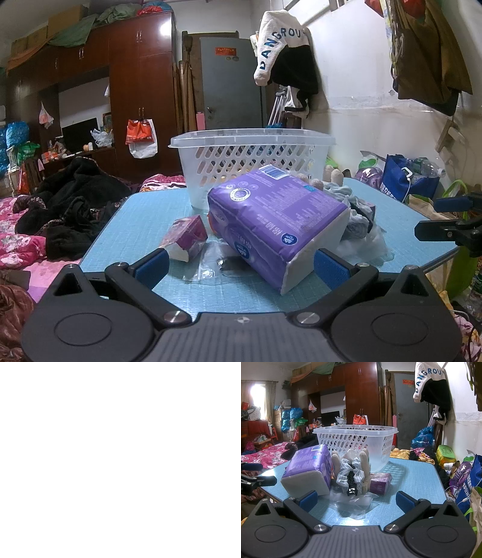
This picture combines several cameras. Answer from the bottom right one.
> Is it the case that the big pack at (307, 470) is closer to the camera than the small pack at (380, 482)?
yep
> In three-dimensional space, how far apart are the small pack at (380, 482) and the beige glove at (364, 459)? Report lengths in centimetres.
6.5 cm
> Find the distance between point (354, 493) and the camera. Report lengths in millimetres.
230 mm
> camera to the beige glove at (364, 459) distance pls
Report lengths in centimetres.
28.6 cm
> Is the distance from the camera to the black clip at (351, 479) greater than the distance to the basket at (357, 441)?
nope
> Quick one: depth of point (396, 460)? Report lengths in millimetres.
486 mm
